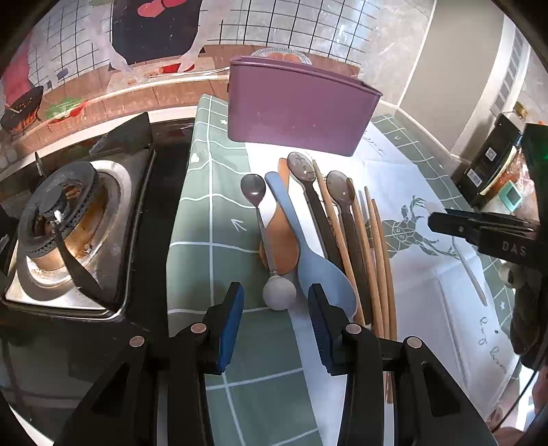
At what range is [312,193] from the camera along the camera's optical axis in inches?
8.18

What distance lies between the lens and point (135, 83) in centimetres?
24.5

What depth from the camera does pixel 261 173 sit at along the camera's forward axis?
0.219 metres

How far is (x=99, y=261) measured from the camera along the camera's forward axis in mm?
123

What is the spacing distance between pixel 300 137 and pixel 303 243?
0.150 m

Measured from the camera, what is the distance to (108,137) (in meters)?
0.147

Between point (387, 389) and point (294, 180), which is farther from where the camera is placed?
point (294, 180)

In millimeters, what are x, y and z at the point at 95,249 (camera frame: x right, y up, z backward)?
(-151, -15, -130)

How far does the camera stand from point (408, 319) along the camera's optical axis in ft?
0.465

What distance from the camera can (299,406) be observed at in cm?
9.8

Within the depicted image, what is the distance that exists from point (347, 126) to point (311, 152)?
2.35 inches

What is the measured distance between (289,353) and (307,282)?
0.053 meters

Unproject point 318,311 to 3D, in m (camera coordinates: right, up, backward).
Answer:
(0.021, -0.037, -0.092)

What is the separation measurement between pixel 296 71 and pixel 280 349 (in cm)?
25.1

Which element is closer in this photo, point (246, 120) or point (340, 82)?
point (340, 82)

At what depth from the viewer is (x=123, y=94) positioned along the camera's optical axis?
24.5cm

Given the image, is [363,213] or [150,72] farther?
[150,72]

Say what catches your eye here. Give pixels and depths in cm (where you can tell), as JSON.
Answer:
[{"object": "gas stove", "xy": [69, 220]}, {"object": "black box", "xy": [486, 168]}, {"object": "green checked mat", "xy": [206, 220], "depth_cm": 15.3}, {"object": "blue paddle", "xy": [308, 254], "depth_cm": 16.4}, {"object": "purple divided caddy", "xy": [298, 110], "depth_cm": 21.6}, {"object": "wooden spoon", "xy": [281, 237], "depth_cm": 16.9}]
